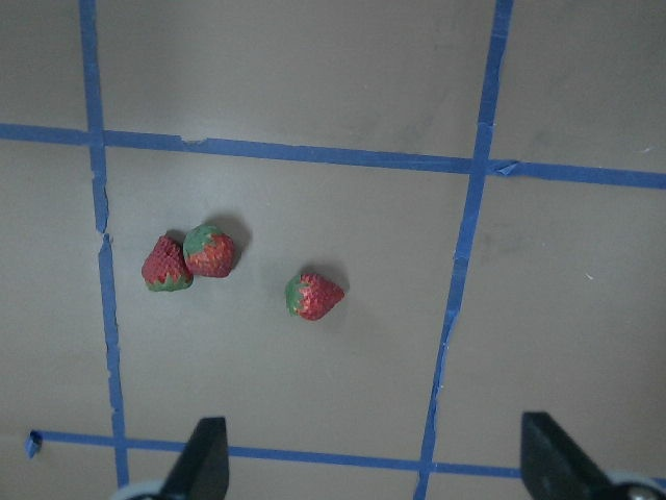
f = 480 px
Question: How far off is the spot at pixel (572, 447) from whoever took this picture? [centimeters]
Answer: The spot at pixel (572, 447) sits about 12.2 centimeters away.

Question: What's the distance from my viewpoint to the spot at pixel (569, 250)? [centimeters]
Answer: About 32.1 centimeters from the camera.

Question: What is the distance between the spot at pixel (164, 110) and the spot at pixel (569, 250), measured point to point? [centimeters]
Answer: It comes to 27.5 centimeters.

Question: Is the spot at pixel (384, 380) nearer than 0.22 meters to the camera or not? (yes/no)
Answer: no

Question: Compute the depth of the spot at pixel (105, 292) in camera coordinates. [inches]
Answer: The spot at pixel (105, 292) sits about 13.3 inches away.

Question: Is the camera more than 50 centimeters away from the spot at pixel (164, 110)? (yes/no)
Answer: no

